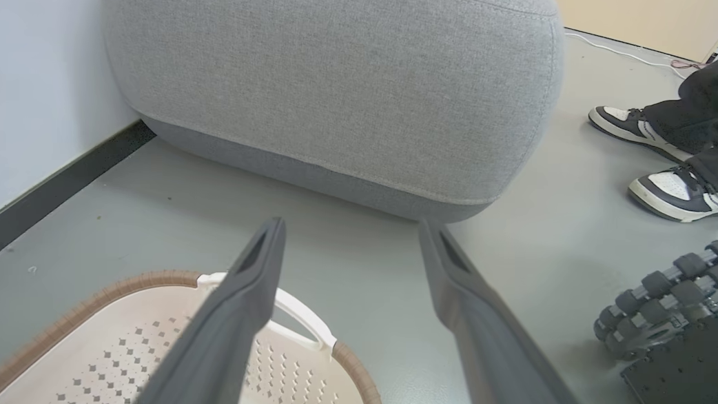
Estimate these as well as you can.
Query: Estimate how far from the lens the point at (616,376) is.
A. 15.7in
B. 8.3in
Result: A
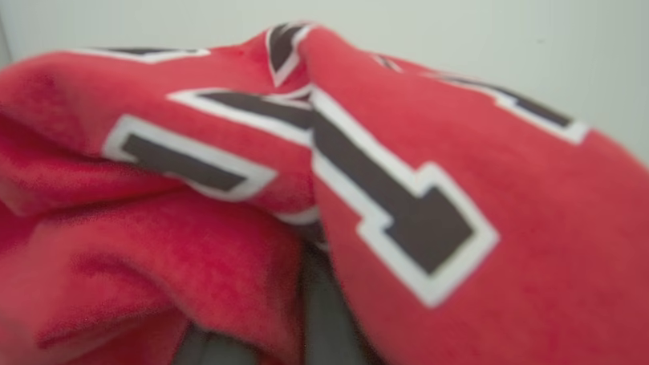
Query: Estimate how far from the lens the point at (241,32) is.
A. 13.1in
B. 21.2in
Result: B
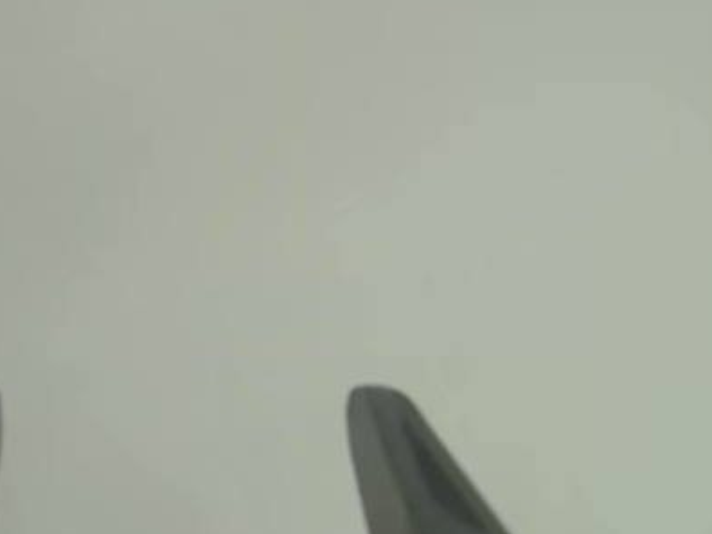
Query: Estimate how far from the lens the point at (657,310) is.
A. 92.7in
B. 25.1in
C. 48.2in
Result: B
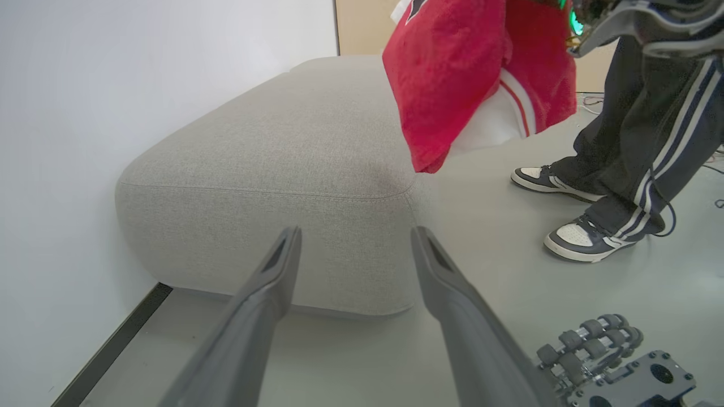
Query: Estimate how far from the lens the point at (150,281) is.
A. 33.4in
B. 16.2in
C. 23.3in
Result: C
